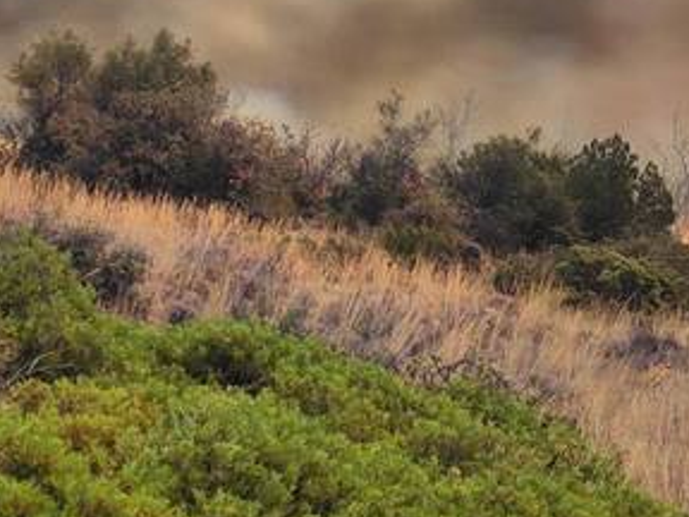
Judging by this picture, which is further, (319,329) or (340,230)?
(340,230)

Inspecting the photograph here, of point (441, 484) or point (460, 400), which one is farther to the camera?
point (460, 400)

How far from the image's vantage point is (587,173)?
29.4 m

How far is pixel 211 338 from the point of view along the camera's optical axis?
321 inches

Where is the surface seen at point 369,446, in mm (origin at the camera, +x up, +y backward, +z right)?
(-954, -7123, 143)

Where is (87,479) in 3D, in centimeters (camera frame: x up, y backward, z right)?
(-88, -574, -101)

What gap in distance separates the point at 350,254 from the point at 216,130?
7386 mm

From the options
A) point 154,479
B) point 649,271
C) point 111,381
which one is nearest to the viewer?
point 154,479

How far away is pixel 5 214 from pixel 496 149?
16.7 meters

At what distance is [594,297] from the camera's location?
2166cm

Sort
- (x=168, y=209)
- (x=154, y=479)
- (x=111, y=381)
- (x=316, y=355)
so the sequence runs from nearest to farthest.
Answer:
(x=154, y=479)
(x=111, y=381)
(x=316, y=355)
(x=168, y=209)

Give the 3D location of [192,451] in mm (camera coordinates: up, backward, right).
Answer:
(-844, -6274, -654)

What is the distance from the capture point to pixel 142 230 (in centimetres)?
1499

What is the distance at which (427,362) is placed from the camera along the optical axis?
11.3m

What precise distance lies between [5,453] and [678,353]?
13.4 metres

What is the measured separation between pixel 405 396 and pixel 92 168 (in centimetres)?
1722

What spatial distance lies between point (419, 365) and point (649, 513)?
3.28 meters

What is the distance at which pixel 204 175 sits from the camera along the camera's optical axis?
25021 mm

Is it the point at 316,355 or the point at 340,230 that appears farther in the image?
the point at 340,230

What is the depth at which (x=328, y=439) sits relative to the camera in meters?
6.88

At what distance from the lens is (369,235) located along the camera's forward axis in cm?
2392

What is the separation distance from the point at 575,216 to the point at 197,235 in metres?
14.1

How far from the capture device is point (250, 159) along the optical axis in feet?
83.0
